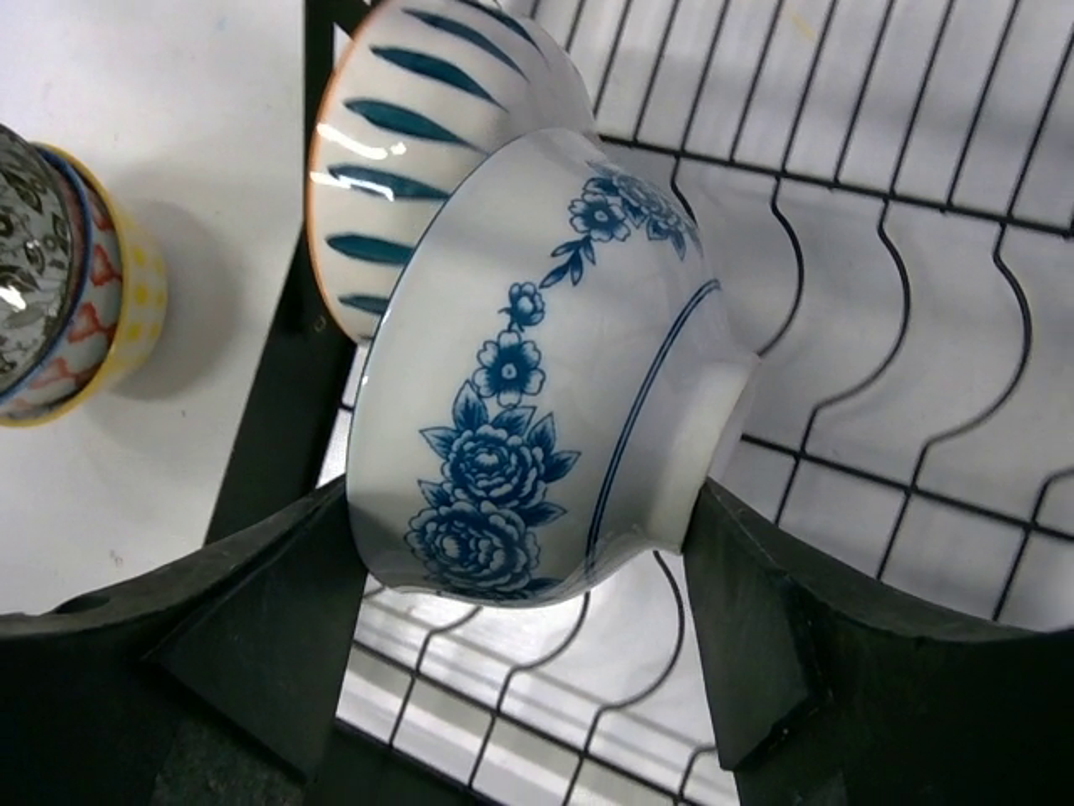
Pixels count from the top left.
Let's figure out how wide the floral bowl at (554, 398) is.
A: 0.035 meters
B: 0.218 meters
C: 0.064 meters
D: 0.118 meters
C

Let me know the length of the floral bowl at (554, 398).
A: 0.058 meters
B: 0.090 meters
B

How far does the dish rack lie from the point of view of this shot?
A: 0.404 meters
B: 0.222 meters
B

